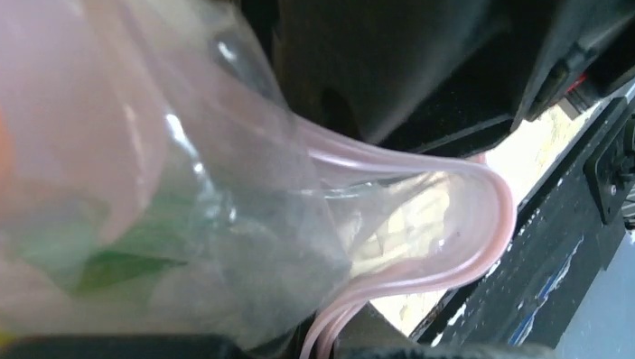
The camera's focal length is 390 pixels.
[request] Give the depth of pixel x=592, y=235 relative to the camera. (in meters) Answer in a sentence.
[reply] The z-distance from the camera to pixel x=592, y=235 is 0.338 meters.
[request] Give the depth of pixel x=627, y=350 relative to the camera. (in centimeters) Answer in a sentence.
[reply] The distance between the lens and pixel x=627, y=350 is 39.4 centimeters.
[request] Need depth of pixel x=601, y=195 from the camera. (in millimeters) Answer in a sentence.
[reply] The distance between the lens and pixel x=601, y=195 is 335 millimeters.
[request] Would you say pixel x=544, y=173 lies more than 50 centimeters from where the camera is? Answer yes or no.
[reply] no
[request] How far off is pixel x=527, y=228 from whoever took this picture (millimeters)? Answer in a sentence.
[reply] From the lens, pixel x=527, y=228 is about 279 millimeters away.
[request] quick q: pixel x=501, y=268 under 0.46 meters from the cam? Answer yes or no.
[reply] yes
